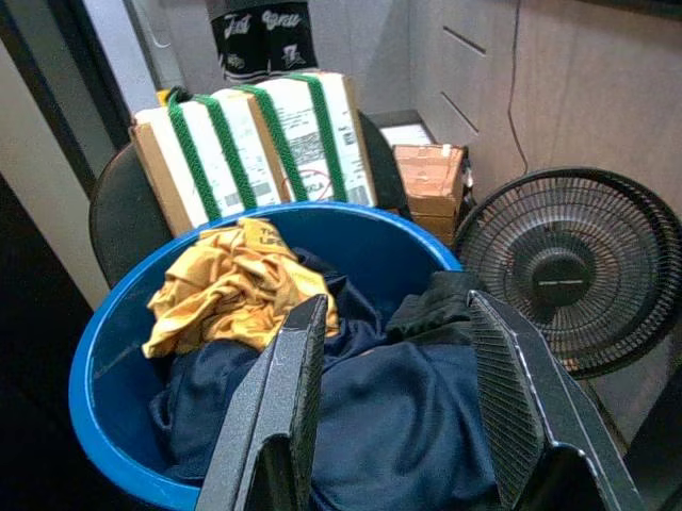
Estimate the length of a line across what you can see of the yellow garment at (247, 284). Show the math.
Real size ≈ 14.1 cm
Edges: (159, 290), (323, 279)
Size in pixels = √((323 − 159)² + (290 − 279)²) = 164 px
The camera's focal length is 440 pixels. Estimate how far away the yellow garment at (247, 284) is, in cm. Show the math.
Distance = focal length × real size ÷ size in pixels = 440 × 14.1 ÷ 164 = 37.8 cm
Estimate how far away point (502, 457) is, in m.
0.082
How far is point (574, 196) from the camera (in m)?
0.598
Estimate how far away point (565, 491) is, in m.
0.068
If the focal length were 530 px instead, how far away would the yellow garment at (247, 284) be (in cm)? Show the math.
Distance = focal length × real size ÷ size in pixels = 530 × 14.1 ÷ 164 = 45.6 cm
